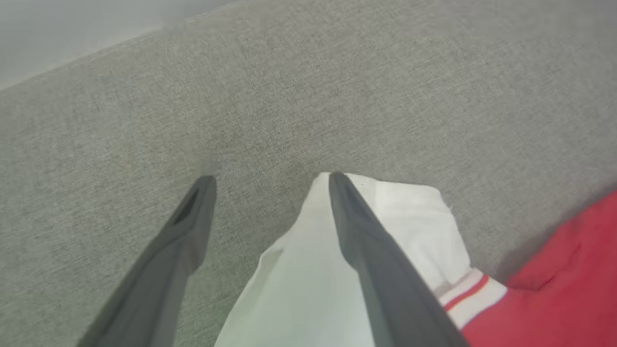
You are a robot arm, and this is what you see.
The spot at pixel 418,37 lies at roughly 19.5 centimeters from the camera.
The spot at pixel 230,36 appears at a camera distance of 17.9 centimeters.
Given the spot at pixel 568,244 and the spot at pixel 495,15, the farther one from the lens is the spot at pixel 495,15.
From the spot at pixel 495,15 to the spot at pixel 568,244 it is 16.2 centimeters.
Between the spot at pixel 230,36 and the spot at pixel 277,72, the distance is 4.1 centimeters.
